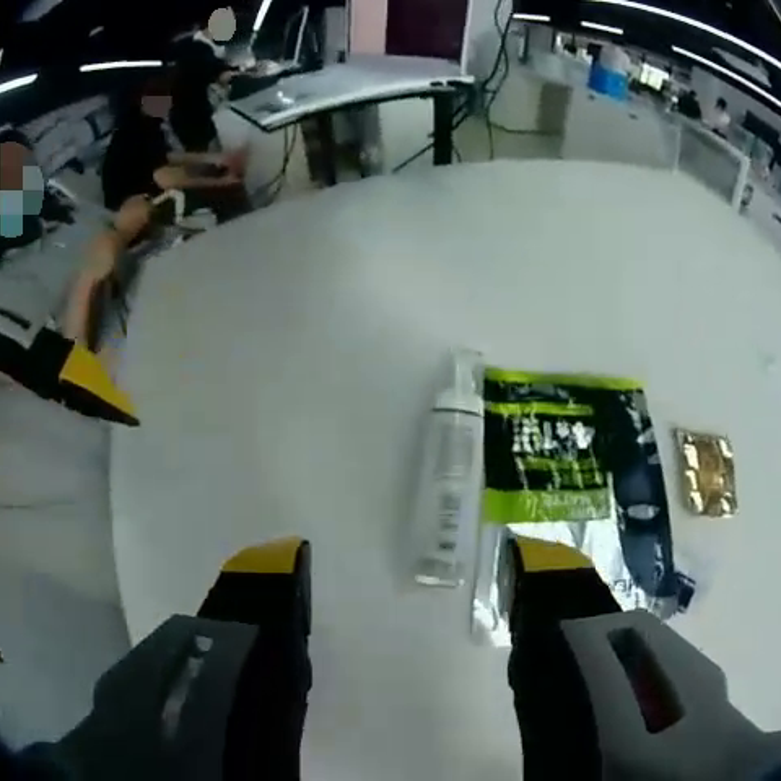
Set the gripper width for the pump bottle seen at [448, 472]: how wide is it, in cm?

3 cm

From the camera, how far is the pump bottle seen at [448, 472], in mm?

153 mm

